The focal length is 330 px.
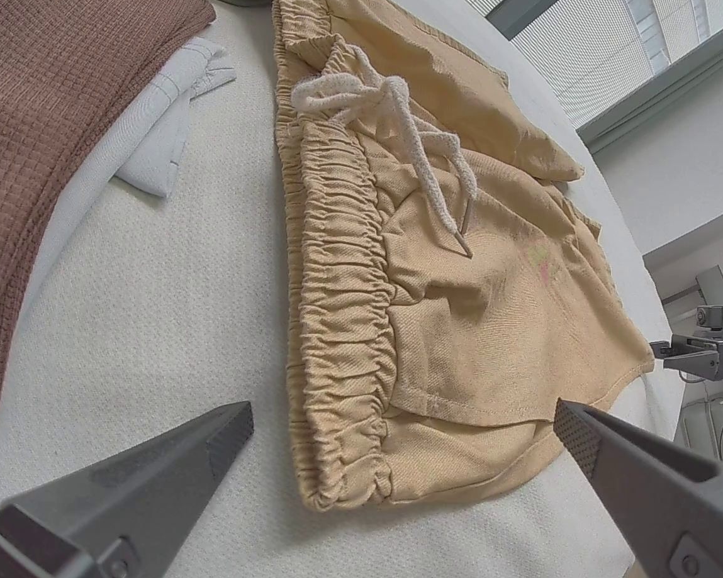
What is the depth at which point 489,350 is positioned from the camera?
0.149 m

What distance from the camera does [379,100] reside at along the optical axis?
124 millimetres

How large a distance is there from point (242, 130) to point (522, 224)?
0.203 metres

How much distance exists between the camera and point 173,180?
0.321 ft

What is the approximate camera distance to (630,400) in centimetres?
28.4

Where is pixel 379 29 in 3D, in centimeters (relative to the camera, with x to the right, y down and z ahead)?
(0.7, -14.7, 15.0)

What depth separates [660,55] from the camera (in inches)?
41.52

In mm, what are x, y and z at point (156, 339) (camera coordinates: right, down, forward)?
(-55, 15, 81)

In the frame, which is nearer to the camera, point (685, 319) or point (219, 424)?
point (219, 424)

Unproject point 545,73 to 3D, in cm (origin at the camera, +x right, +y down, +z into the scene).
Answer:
(92.1, -107.3, 125.8)

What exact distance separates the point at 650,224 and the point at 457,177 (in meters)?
2.105

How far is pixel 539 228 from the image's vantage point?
0.835ft

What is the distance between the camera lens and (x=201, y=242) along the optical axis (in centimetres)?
9.9

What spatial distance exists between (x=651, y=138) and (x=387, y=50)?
7.283ft

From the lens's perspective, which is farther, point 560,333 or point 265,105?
point 560,333

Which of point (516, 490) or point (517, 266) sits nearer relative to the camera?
point (516, 490)

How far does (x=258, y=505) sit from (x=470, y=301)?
0.377 feet

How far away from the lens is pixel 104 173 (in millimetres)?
78

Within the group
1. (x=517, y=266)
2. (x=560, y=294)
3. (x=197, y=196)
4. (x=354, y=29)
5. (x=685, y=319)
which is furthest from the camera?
(x=685, y=319)

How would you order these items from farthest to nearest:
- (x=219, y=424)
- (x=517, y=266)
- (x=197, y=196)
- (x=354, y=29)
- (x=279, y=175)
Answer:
(x=517, y=266) > (x=354, y=29) > (x=279, y=175) > (x=197, y=196) > (x=219, y=424)

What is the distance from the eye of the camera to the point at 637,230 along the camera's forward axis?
1.504 metres

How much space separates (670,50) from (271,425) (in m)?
2.371

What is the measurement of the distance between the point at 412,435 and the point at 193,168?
120 mm
